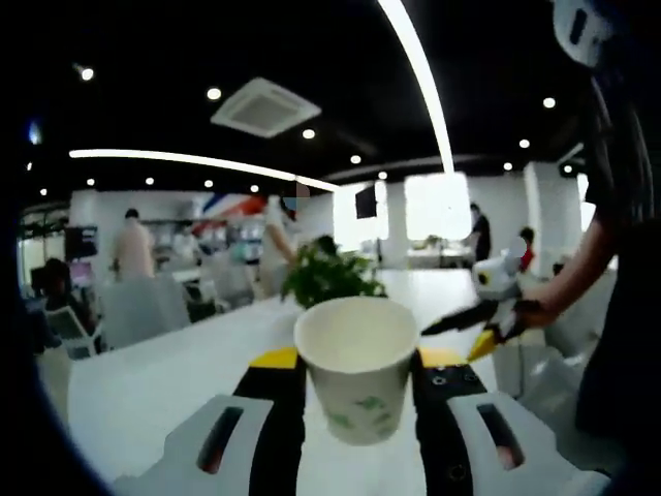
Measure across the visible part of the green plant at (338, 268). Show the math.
Real size ≈ 30.6 cm
Endpoints: (287, 276), (368, 264)
Apparent size = √((368 - 287)² + (276 - 264)²) = 82 px
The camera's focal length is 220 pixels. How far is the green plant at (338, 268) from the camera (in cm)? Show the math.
Distance = focal length × real size / apparent size = 220 × 30.6 / 82 = 82.1 cm
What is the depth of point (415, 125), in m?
3.111
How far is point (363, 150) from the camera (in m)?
4.195
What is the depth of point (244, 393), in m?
0.067
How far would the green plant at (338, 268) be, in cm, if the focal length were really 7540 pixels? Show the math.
Distance = focal length × real size / apparent size = 7540 × 30.6 / 82 = 2813.7 cm
